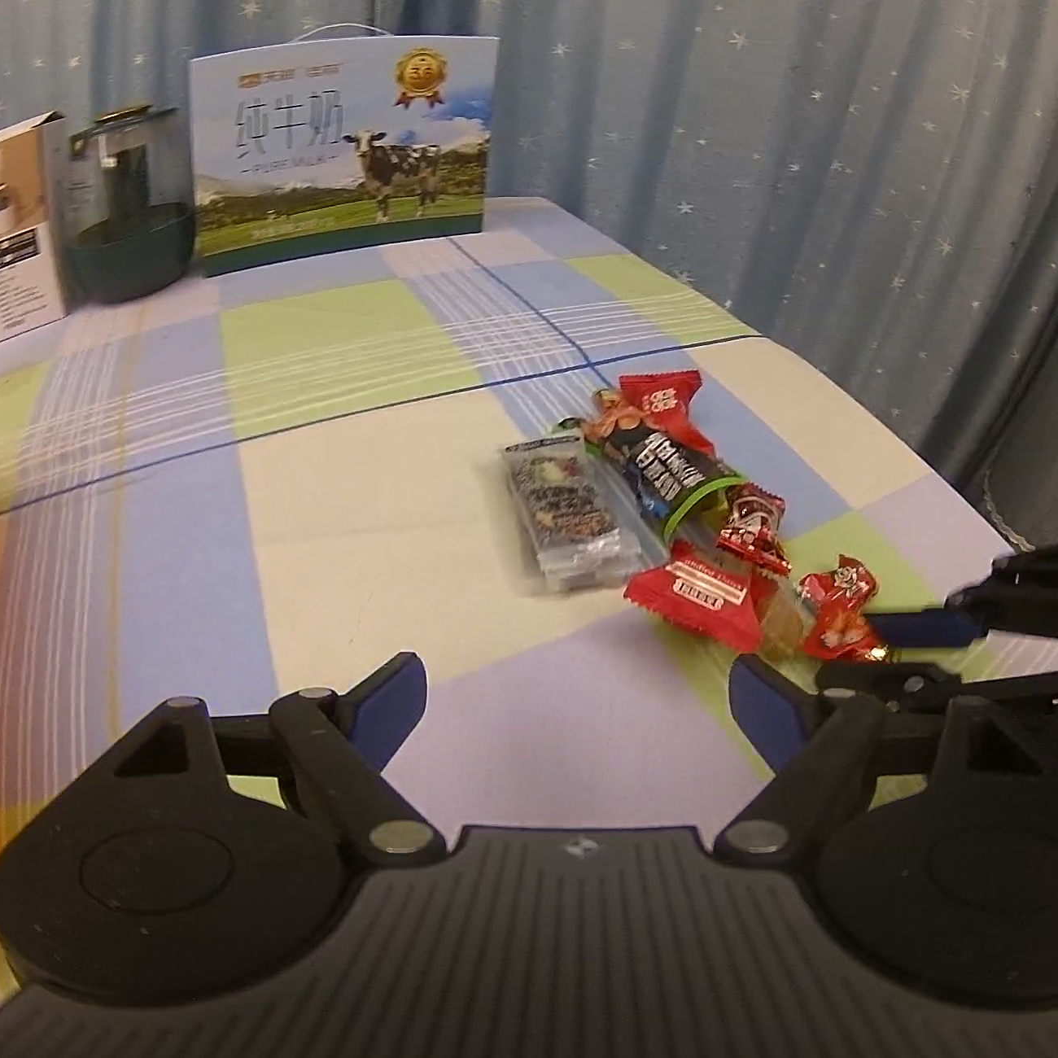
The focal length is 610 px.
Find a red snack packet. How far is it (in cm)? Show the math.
Position in the image: (688, 592)
Edge pixels: (653, 568), (759, 625)
Apparent span = sqrt((759 - 653)^2 + (625 - 568)^2) = 120 px
Actual span ≈ 4.4 cm
Depth = focal length * actual span / apparent span = 610 * 4.4 / 120 = 22.4 cm
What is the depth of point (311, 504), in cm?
26.4
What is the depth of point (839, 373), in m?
1.07
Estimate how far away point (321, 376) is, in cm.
33.7
